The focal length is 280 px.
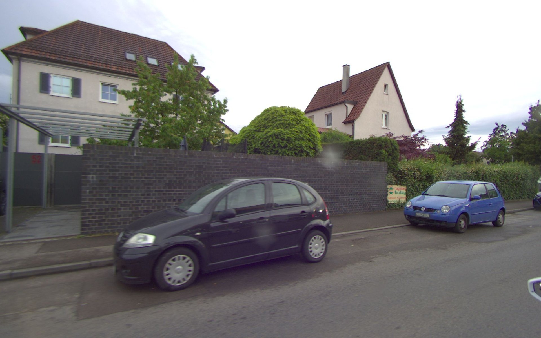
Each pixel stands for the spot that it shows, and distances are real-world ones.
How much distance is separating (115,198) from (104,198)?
0.24m

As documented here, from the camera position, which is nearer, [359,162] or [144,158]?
[144,158]

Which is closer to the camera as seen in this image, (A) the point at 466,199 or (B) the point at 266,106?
(A) the point at 466,199

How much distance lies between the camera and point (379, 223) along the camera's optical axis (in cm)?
869

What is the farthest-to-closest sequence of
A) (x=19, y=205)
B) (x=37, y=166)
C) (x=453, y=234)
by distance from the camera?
(x=37, y=166) → (x=19, y=205) → (x=453, y=234)

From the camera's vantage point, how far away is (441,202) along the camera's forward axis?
7.97 meters

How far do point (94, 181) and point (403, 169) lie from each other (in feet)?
36.9

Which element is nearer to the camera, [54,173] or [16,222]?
[16,222]

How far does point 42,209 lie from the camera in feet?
28.3

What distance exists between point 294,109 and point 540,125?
2660 centimetres

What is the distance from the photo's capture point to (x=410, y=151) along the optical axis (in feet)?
50.0

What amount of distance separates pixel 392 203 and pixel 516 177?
476 inches

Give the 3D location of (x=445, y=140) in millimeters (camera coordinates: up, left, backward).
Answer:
(1999, -11884, -19094)

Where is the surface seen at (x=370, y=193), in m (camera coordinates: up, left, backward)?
(-0.85, -3.88, -11.00)

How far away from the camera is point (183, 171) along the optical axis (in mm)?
7387

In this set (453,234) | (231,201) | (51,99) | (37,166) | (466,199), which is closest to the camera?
(231,201)

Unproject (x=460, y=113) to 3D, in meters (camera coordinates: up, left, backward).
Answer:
(3.71, -12.71, -18.74)

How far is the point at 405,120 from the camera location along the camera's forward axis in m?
25.6

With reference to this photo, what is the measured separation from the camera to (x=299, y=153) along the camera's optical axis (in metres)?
10.3

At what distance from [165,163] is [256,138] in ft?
13.1

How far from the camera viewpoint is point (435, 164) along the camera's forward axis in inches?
529

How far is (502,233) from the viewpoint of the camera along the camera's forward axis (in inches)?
300

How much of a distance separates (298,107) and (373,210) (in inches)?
191
